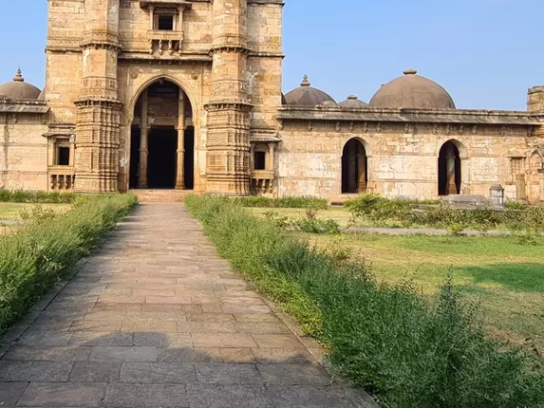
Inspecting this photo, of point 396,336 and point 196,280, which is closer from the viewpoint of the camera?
point 396,336

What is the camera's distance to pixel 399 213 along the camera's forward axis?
759 inches

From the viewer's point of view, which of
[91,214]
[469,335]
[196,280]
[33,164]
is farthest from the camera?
[33,164]

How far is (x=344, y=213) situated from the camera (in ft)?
74.6

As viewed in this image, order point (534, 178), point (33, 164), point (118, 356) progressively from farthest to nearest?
point (534, 178), point (33, 164), point (118, 356)

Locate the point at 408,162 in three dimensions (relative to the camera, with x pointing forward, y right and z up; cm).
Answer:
(2918, 640, 221)

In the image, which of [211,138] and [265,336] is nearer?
[265,336]

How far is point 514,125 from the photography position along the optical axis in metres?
30.1

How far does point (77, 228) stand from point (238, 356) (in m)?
5.42

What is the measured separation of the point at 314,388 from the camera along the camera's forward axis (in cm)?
431

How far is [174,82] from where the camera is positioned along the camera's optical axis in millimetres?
26503

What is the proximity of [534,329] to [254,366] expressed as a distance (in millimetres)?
3110

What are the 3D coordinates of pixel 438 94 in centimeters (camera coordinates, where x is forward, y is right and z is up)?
(3490, 944, 668)

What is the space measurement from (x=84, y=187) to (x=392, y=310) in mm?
21710

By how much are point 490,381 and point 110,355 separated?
2829mm

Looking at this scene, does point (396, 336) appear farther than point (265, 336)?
No

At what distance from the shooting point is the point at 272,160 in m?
27.4

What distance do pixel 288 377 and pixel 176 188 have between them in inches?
926

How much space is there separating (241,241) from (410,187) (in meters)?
21.4

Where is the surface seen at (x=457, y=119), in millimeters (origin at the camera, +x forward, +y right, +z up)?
(29494, 8796, 4384)

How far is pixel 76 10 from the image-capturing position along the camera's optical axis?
82.3 ft

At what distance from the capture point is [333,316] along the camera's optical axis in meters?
4.85

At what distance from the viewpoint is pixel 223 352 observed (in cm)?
496
